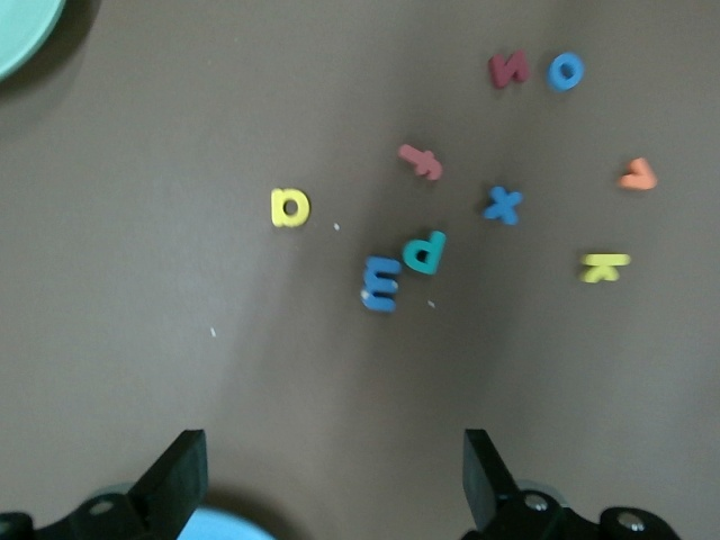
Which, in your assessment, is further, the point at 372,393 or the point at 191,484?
the point at 372,393

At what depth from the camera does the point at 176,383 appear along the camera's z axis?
0.979ft

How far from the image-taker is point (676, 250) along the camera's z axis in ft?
1.148

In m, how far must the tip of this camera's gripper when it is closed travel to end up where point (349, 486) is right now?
0.185

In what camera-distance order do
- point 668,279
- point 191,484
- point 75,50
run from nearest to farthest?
point 191,484 → point 75,50 → point 668,279

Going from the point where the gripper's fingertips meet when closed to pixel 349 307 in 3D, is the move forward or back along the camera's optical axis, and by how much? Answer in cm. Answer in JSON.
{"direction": "forward", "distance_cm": 14.8}

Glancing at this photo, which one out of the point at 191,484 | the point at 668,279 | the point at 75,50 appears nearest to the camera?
the point at 191,484

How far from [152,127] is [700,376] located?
0.466 meters

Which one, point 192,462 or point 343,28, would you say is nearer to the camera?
point 192,462

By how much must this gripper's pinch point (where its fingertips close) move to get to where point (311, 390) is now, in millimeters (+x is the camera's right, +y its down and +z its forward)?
(-27, 21, 149)

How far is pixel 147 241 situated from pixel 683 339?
42.1cm

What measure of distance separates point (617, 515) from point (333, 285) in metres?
0.231

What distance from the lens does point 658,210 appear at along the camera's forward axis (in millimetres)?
344

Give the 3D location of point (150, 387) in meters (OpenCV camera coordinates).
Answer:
(-0.146, 0.077, 0.296)

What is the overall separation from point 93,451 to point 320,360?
0.164 metres

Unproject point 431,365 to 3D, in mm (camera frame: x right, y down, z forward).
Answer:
(51, 67, 326)

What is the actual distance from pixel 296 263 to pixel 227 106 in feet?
0.375

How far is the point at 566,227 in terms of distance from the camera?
1.093 feet

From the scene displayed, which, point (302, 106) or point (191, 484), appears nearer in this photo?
point (191, 484)

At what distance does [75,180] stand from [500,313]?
1.007 ft

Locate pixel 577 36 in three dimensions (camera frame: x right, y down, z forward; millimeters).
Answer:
(160, -178, 322)

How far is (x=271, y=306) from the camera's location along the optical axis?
0.998 ft

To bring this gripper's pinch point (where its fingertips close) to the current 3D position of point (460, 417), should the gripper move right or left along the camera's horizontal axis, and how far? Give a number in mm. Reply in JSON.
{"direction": "right", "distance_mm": 85}

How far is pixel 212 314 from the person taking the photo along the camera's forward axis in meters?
0.298

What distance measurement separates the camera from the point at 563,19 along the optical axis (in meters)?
0.320

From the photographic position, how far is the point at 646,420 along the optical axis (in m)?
0.359

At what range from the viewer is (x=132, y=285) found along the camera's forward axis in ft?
0.948
